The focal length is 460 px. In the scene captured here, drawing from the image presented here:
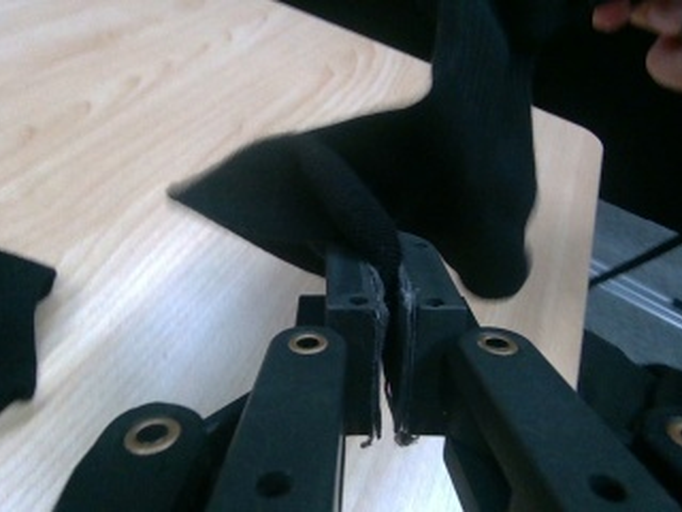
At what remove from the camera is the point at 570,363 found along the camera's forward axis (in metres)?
0.248

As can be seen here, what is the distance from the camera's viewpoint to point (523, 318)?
26.3 cm

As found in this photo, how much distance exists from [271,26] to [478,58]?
1.270 feet

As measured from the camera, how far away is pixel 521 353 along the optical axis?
7.1 cm

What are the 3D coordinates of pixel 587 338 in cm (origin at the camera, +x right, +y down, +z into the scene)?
(15.5, 5.2, 29.2)

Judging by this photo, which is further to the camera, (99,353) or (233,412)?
(99,353)

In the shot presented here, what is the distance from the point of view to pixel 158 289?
22.6 centimetres

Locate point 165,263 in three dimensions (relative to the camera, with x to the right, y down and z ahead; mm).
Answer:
(-91, 4, 238)

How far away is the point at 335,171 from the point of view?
0.365 ft

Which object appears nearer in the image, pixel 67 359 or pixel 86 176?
pixel 67 359

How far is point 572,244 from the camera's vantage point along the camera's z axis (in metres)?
0.320

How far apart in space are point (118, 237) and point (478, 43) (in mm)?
199

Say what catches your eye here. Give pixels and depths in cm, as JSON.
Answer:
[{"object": "held cloth", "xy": [457, 182], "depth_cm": 14.7}]

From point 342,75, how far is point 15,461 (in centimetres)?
36.9

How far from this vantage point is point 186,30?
41.6 centimetres

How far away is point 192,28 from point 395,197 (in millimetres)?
368

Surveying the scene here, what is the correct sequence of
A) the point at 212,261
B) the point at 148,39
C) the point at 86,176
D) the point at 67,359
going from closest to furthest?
1. the point at 67,359
2. the point at 212,261
3. the point at 86,176
4. the point at 148,39

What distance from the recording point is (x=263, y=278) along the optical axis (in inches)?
9.63
